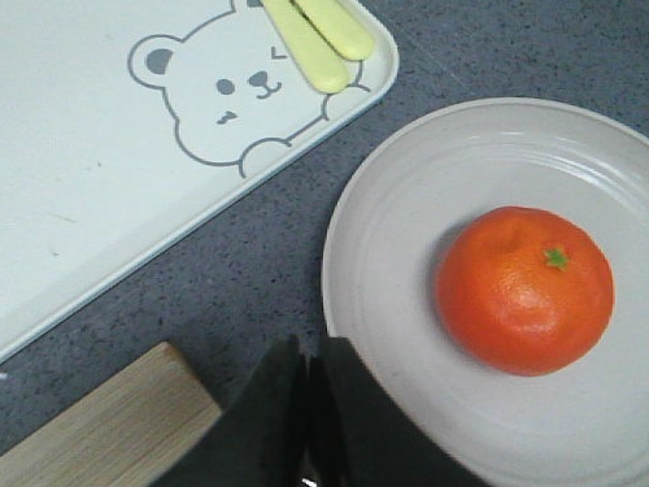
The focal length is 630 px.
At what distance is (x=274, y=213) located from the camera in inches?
12.32

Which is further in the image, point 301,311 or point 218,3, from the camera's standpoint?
point 218,3

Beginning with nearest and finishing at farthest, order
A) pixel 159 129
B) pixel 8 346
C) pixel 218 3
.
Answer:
pixel 8 346
pixel 159 129
pixel 218 3

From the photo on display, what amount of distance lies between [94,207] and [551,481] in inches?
9.43

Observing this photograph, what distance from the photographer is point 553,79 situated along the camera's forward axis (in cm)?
35.9

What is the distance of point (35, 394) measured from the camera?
0.27 metres

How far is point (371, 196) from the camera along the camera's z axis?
0.988 ft

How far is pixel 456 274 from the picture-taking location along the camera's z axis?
0.863 feet

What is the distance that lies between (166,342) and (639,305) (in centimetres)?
22.0

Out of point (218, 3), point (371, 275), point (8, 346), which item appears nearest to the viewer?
point (8, 346)

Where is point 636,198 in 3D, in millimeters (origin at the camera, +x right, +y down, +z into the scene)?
(155, -23, 323)

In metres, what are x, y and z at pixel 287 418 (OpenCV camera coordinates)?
(-0.005, 0.026, 0.093)

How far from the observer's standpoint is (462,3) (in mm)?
375

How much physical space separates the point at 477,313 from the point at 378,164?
0.09 meters

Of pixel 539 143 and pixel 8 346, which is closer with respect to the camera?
pixel 8 346

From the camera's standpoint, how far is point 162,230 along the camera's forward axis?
11.69 inches

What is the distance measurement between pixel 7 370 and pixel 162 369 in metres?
0.07

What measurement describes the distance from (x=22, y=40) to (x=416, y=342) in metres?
0.26

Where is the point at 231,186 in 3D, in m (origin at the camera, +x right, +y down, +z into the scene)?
(-0.046, -0.028, 0.312)

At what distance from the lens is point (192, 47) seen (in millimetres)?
344

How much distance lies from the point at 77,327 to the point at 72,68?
14.1 cm

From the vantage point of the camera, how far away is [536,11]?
37.7cm
